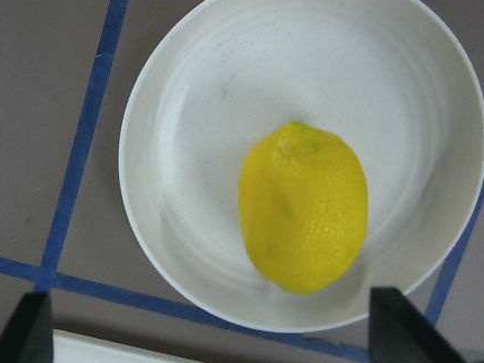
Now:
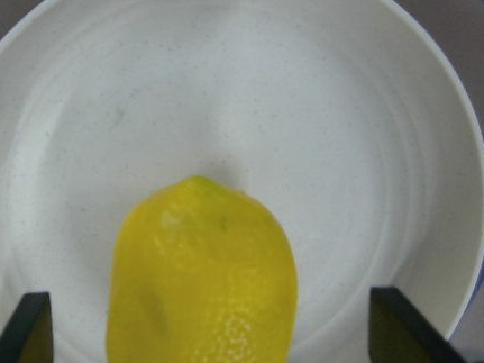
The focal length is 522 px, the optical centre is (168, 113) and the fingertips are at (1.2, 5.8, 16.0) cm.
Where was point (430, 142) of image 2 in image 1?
[440, 81]
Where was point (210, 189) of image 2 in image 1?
[302, 127]
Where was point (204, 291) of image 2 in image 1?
[312, 187]
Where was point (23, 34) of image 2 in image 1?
[164, 47]
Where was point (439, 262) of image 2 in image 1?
[458, 162]
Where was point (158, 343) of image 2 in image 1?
[288, 223]
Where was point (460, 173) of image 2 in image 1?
[465, 100]
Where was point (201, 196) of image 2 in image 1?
[298, 132]
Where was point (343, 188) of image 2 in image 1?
[384, 122]
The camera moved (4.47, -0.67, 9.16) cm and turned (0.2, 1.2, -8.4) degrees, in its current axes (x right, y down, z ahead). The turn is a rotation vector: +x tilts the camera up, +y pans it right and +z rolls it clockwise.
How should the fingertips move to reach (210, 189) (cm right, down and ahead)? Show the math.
In image 1: (302, 127)
Lens distortion: small
With the camera's turn undone = (302, 127) rotated by (-0.2, -1.2, 8.4) degrees = (287, 147)
Parallax in x = 287 - 210 = 77 px
Pixels from centre = 287 - 168 = 119 px
Depth = (focal length × move right - pixels from centre × move ahead) / parallax = (522 × 4.47 - 119 × 9.16) / 77 = (2333.34 - 1090.04) / 77 = 1243.3 / 77 = 16.1 cm
Right of the camera = (x - centre x) × depth / focal length = (210 - 168) × 16.1 / 522 = 1.3 cm
Down from the camera = (y - centre y) × depth / focal length = (189 - 113) × 16.1 / 522 = 2.3 cm
From the fingertips = (right, down, depth) - fingertips = (1.3, 2.3, 16.1) - (1.2, 5.8, 16.0) = (0.1, -3.5, 0.1) cm
Between the fingers? no
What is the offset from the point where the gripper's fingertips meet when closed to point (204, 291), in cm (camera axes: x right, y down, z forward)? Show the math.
In image 1: (312, 187)
Lens distortion: small
With the camera's turn undone = (312, 187) rotated by (-0.2, -1.2, 8.4) degrees = (288, 208)
Parallax in x = 288 - 204 = 84 px
Pixels from centre = 288 - 168 = 120 px
Depth = (focal length × move right - pixels from centre × move ahead) / parallax = (522 × 4.47 - 120 × 9.16) / 84 = (2333.34 - 1099.2) / 84 = 1234.14 / 84 = 14.7 cm
Right of the camera = (x - centre x) × depth / focal length = (204 - 168) × 14.7 / 522 = 1.0 cm
Down from the camera = (y - centre y) × depth / focal length = (291 - 113) × 14.7 / 522 = 5.0 cm
From the fingertips = (right, down, depth) - fingertips = (1.0, 5.0, 14.7) - (1.2, 5.8, 16.0) = (-0.2, -0.8, -1.3) cm
Between the fingers? yes
